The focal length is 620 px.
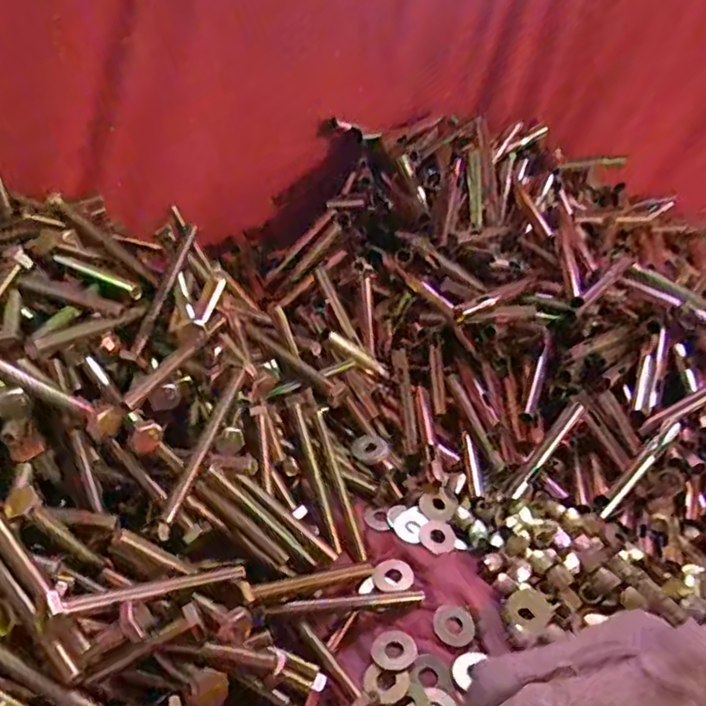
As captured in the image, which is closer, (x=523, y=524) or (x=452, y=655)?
(x=452, y=655)

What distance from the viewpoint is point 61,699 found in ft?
0.76

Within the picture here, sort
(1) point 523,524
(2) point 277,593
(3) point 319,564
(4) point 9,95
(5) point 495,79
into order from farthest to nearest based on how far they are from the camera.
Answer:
(5) point 495,79, (4) point 9,95, (1) point 523,524, (3) point 319,564, (2) point 277,593

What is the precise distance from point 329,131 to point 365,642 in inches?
16.23

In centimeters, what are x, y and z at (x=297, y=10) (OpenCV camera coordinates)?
(-4.4, -25.6, 50.1)

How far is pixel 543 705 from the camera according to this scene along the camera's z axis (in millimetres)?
176

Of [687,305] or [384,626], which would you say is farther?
[687,305]

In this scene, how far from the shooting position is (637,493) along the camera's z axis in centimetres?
42.5

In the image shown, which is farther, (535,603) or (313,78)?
(313,78)

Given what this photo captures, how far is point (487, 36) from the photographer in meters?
0.55

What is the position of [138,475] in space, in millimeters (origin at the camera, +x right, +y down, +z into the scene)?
(-118, 68, 330)

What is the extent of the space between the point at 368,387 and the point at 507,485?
0.393 ft

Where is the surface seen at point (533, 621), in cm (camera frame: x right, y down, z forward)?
(10.3, 15.4, 34.6)

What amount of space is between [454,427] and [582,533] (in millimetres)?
113

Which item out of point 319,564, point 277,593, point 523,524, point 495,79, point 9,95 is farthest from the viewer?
point 495,79

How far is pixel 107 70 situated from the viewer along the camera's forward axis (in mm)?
458

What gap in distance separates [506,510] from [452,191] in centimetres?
24.4

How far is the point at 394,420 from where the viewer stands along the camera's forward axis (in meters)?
0.45

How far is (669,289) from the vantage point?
501mm

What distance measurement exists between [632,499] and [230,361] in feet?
0.94

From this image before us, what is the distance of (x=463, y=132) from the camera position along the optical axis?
1.727 ft

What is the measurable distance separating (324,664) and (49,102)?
1.386 feet

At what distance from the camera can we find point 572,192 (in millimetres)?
603
